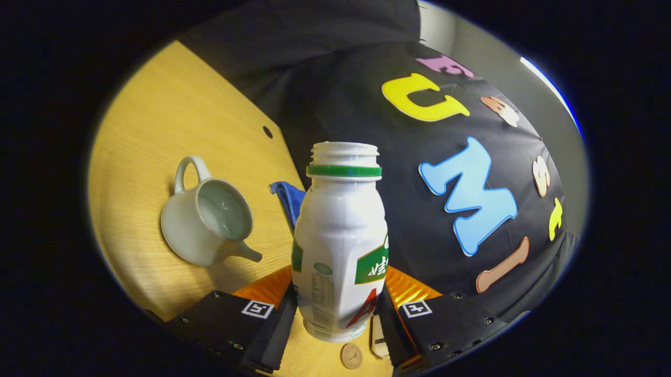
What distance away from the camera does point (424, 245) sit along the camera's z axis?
41.7 cm

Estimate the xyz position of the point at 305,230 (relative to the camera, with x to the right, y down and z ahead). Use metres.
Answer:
(-0.017, 0.022, 0.083)

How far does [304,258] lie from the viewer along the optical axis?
82mm

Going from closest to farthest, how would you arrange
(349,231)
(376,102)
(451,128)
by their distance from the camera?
(349,231)
(451,128)
(376,102)

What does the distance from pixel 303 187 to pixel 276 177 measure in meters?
0.16

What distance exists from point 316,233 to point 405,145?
0.50 m

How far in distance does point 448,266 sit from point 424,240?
5.42 inches

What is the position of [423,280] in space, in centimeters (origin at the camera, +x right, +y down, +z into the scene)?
(26.6, 31.1, 39.9)

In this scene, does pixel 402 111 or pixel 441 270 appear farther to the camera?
pixel 402 111

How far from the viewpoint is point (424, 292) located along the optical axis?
0.08m

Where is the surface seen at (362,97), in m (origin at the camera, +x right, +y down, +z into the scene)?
(0.099, -0.425, 0.555)

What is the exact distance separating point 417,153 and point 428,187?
124 millimetres

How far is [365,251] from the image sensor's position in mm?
77

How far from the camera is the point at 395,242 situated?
1.464ft

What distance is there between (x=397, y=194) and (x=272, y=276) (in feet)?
1.41

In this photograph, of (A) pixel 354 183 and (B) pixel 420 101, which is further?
(B) pixel 420 101

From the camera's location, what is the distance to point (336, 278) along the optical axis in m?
0.07

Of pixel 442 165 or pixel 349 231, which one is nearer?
pixel 349 231

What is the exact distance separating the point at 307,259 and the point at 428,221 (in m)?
0.45

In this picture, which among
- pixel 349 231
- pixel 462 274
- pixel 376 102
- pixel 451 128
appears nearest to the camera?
pixel 349 231

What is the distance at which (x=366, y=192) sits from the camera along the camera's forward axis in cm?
8.2

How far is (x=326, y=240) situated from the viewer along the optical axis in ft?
0.25

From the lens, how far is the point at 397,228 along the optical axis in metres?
0.45
